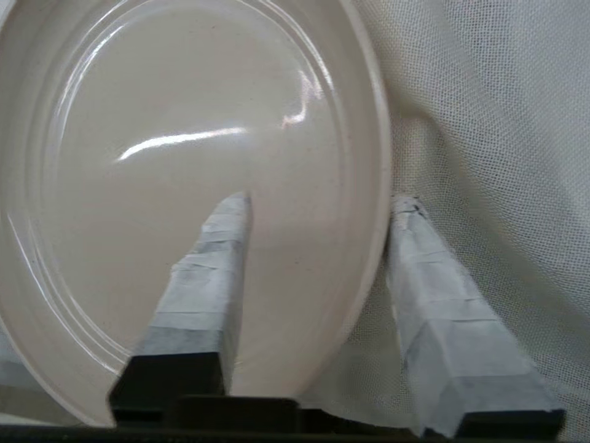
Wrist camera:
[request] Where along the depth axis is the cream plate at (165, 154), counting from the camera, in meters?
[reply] The cream plate at (165, 154) sits about 0.17 m away.
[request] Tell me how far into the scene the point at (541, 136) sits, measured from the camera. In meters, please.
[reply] Around 0.12 m.
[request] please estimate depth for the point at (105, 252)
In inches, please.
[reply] That's 7 in.
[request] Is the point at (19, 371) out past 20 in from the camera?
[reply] Nope.
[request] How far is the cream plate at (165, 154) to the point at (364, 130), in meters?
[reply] Looks like 0.09 m.
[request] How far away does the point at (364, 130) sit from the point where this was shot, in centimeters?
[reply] The point at (364, 130) sits about 13 cm away.
